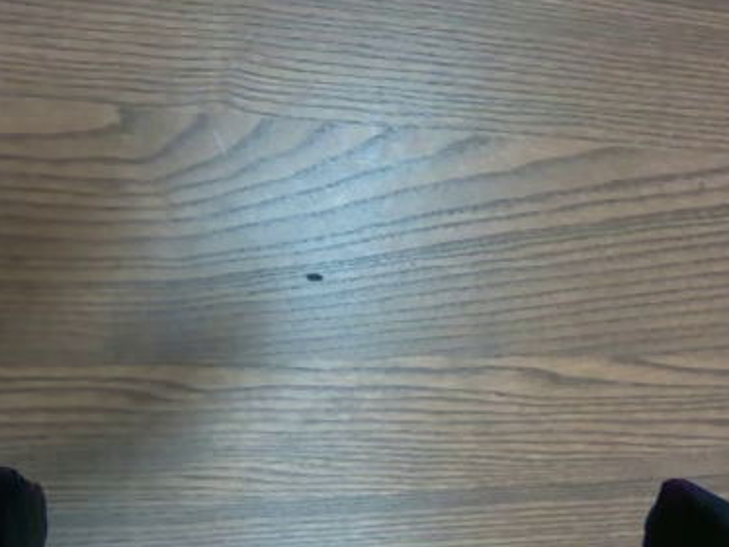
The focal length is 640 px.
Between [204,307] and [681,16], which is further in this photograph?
[681,16]

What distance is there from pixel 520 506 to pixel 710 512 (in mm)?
294

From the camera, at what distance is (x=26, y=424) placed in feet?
0.940

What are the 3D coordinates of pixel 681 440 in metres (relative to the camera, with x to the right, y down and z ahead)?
(0.189, 0.100, 0.383)

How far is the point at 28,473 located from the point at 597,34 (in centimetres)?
37.1

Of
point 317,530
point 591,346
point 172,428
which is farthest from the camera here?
point 591,346

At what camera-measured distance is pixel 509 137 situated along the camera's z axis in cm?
34.6

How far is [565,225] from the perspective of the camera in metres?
0.357

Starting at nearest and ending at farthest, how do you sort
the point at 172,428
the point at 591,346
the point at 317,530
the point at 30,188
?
the point at 30,188 < the point at 172,428 < the point at 317,530 < the point at 591,346

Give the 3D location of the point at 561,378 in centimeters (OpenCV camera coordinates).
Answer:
(11.0, 5.9, 36.0)

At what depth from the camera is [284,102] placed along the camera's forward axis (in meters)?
0.313

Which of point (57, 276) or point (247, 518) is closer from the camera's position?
point (57, 276)

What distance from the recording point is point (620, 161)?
364 millimetres

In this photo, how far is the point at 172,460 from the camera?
1.000 feet

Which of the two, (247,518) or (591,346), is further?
(591,346)

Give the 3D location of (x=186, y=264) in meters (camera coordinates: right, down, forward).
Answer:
(-0.086, -0.004, 0.304)

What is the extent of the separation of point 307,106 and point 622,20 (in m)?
0.188

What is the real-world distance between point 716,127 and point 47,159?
1.203ft

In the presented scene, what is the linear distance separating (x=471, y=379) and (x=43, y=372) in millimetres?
215

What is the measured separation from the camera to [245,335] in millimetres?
312

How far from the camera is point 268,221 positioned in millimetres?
313

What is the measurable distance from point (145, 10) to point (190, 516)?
0.245 meters

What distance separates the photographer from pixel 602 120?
361mm
